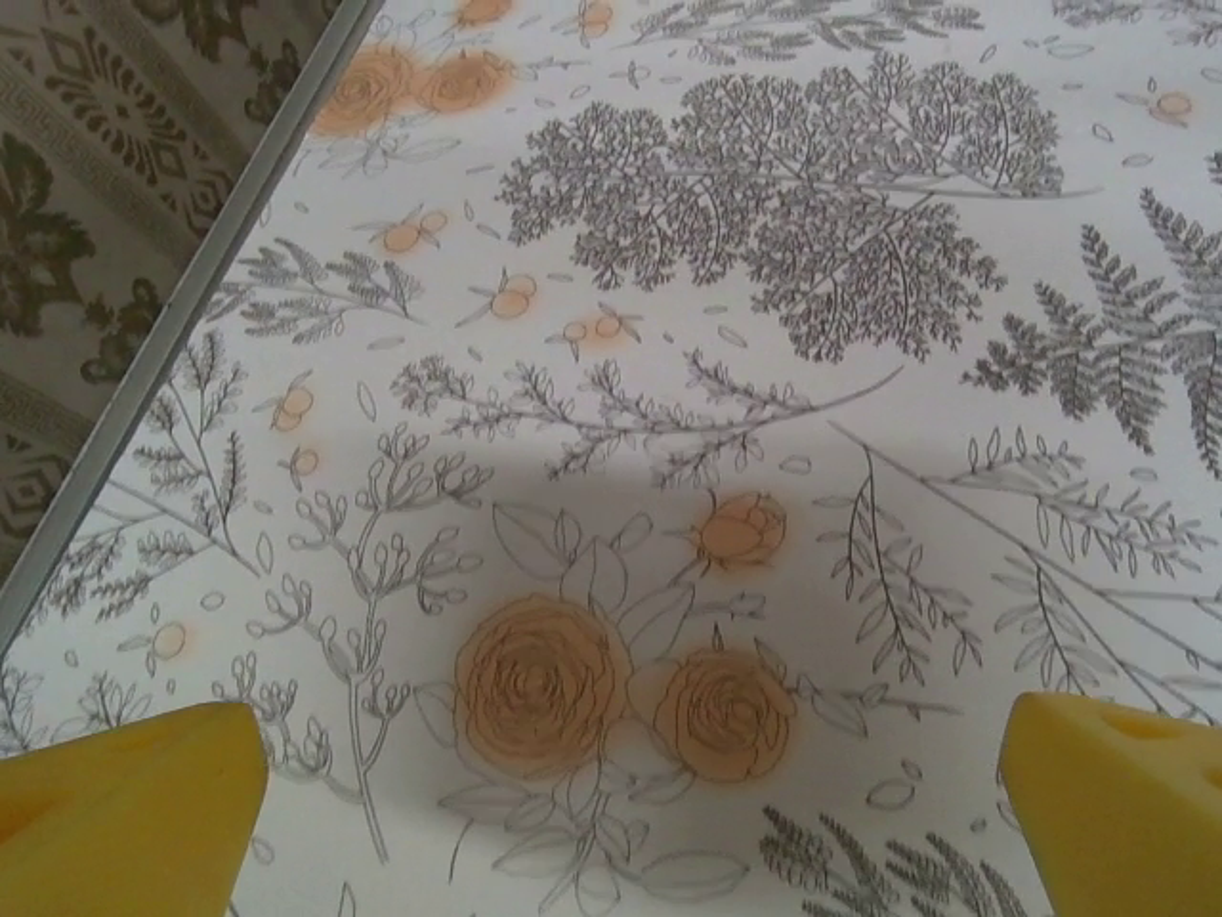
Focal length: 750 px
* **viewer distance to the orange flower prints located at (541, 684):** 6 inches
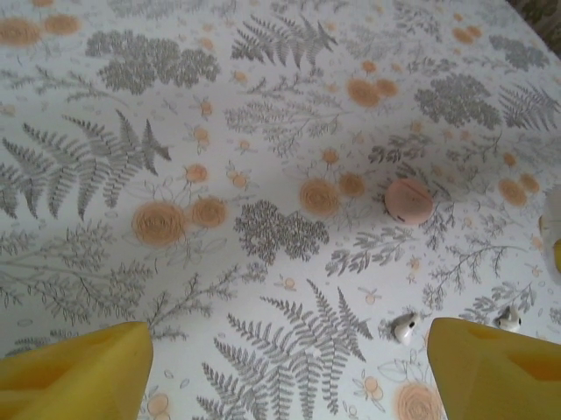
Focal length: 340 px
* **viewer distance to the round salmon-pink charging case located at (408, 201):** 13 inches
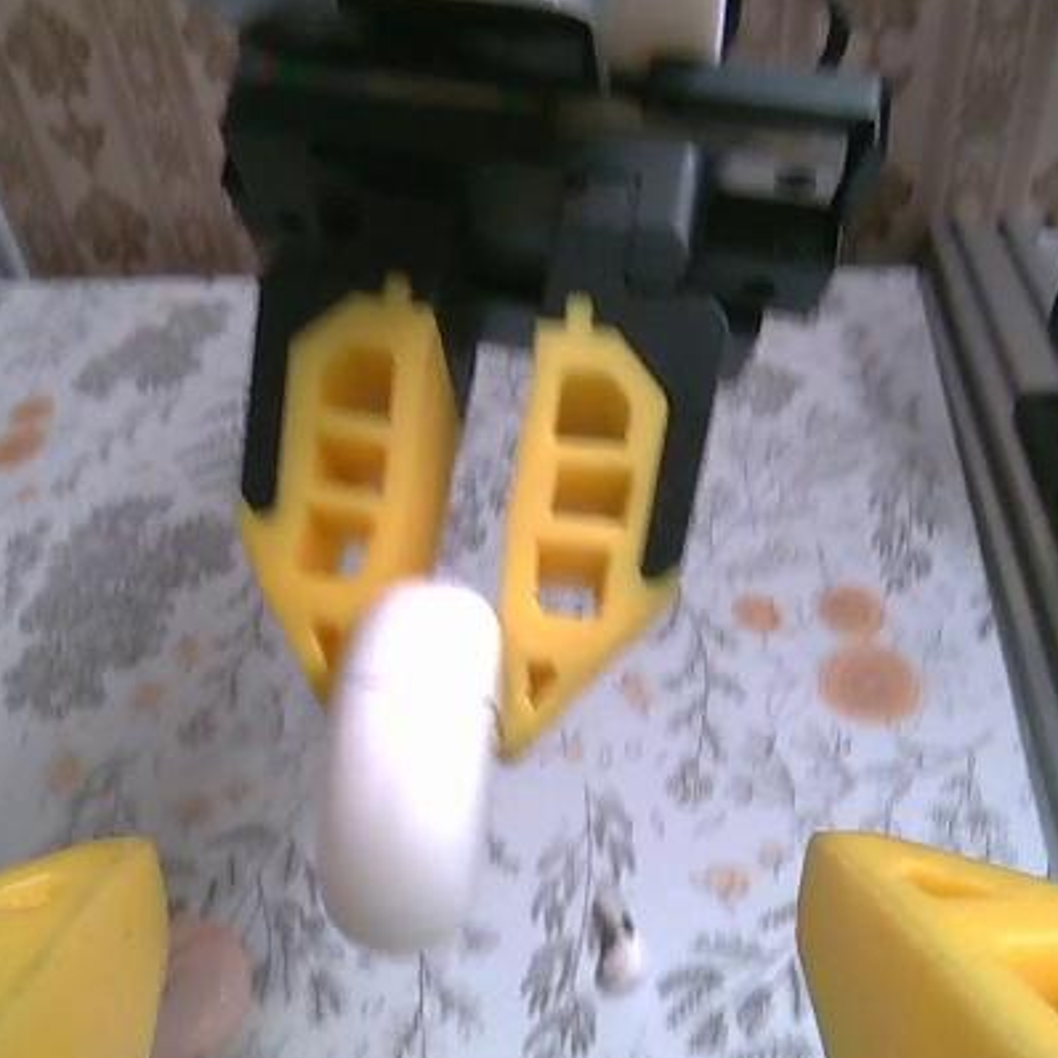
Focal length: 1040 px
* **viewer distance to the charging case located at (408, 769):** 5 inches
